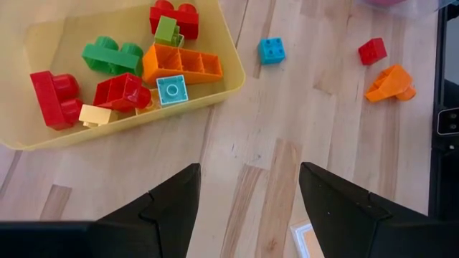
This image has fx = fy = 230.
If every pixel's y is replaced by the image height minus y, which side of the small blue block at 271,51 does the little red block at 371,51 land on, left or right?
right

A robot computes the horizontal offset from the little red block at 371,51 to the small blue block at 271,51 in image pixels, with x increasing rightward. Is that offset negative or positive?
negative

